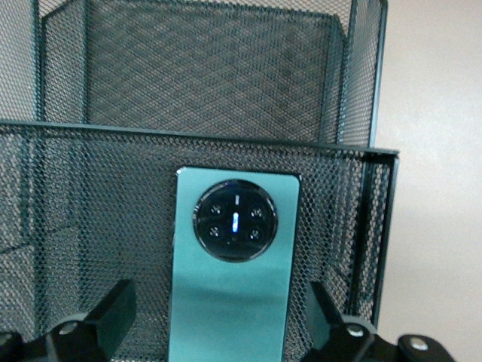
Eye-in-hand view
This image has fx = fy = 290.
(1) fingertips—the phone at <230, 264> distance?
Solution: 14 millimeters
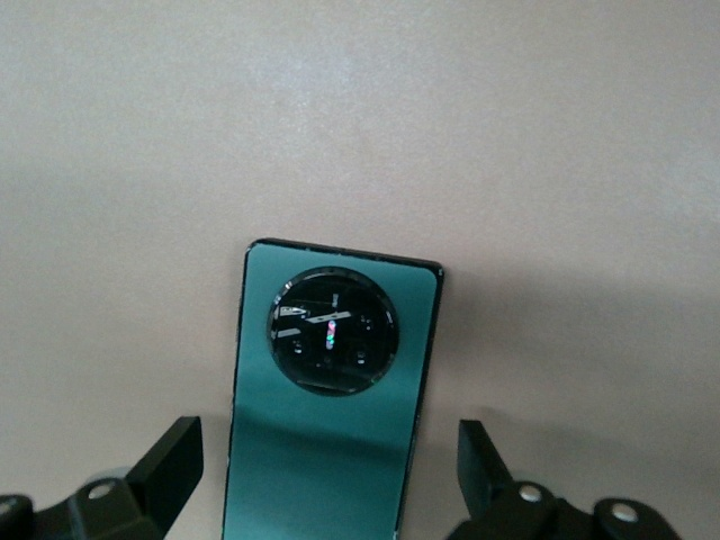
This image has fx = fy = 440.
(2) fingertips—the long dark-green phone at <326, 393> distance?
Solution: 15 millimeters
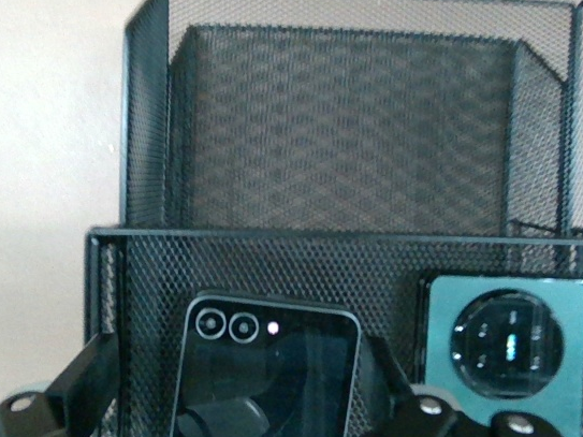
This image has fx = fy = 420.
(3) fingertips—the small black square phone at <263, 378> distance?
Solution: 18 millimeters
